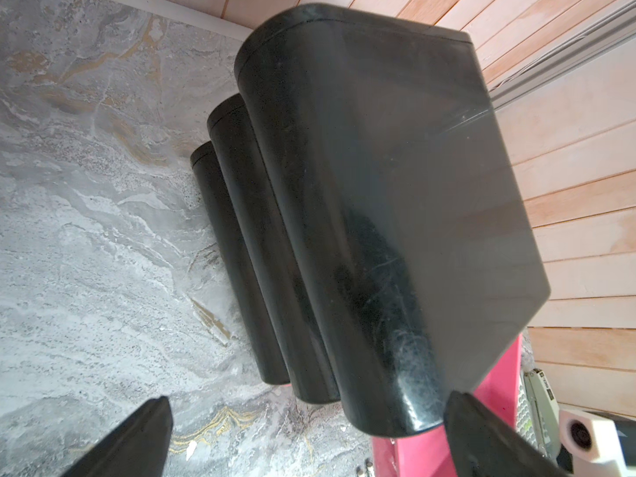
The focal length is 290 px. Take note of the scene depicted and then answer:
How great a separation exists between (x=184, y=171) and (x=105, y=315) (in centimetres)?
12.8

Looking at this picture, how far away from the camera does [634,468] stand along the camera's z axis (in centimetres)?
23.9

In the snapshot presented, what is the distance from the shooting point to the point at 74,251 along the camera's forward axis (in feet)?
0.697

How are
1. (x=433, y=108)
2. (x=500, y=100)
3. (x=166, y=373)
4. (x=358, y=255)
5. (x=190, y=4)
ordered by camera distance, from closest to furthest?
(x=358, y=255), (x=433, y=108), (x=166, y=373), (x=190, y=4), (x=500, y=100)

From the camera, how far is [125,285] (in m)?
0.227

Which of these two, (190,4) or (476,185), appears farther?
(190,4)

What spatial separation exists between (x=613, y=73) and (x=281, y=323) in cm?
67.0

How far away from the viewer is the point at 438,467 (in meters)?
0.258

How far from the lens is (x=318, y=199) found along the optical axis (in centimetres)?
13.7

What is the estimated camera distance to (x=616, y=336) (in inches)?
20.67

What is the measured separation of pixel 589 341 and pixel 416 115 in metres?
0.638

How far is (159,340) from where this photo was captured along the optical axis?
23.3 cm

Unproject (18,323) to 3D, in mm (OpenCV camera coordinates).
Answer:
(-202, 53, 190)

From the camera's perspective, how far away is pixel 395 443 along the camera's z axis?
15.4 centimetres

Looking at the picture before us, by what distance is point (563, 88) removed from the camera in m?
0.549

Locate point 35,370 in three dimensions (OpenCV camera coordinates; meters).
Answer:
(-0.190, 0.083, 0.190)

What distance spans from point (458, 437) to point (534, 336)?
68.4cm

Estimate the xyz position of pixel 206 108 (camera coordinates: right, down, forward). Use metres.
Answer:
(-0.112, -0.121, 0.288)

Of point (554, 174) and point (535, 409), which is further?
point (554, 174)

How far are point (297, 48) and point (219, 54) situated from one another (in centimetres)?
22.4

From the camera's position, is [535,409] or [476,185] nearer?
[476,185]

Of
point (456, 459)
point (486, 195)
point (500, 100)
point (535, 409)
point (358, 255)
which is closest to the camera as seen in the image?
point (456, 459)

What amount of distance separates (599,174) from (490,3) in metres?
0.340
